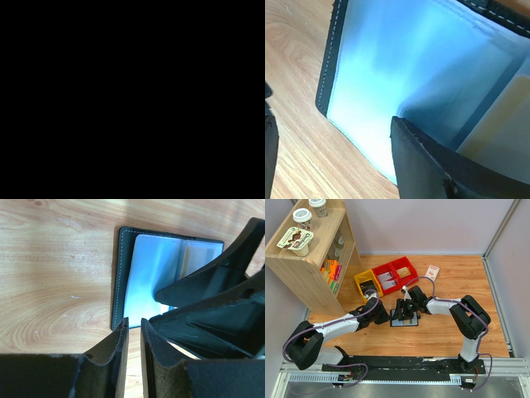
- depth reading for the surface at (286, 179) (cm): 26.4
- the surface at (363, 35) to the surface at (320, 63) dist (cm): 4.6
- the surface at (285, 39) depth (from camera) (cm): 18.8
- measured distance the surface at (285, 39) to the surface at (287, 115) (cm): 5.6
